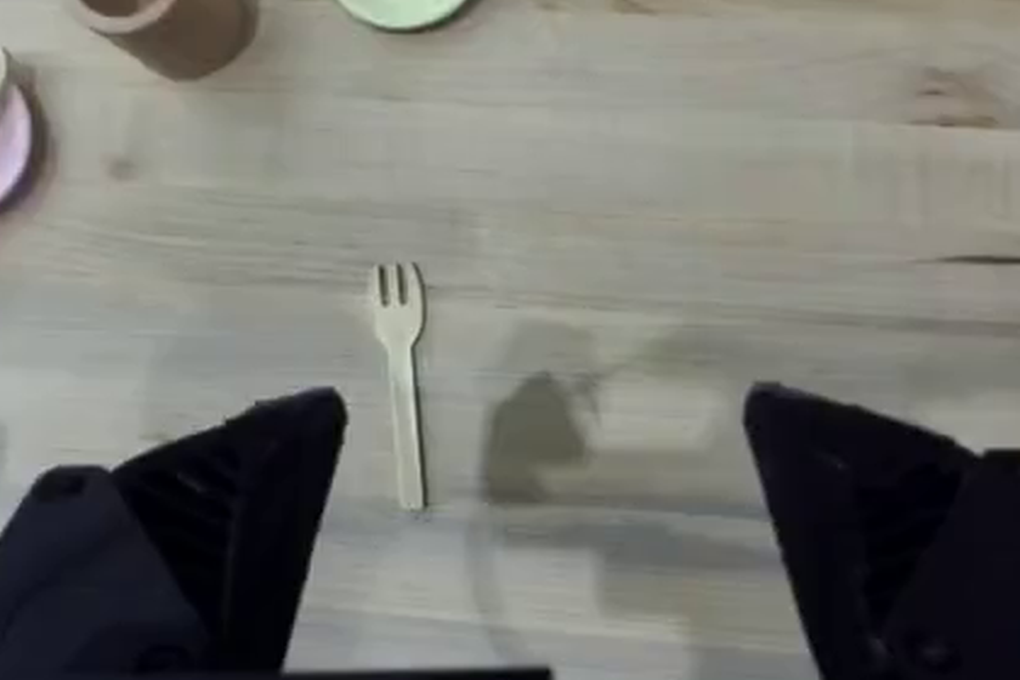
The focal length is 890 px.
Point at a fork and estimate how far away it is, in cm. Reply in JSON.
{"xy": [394, 280], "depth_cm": 40.6}
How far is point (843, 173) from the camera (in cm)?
39.4
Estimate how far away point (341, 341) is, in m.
0.411
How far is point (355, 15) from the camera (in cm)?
40.5
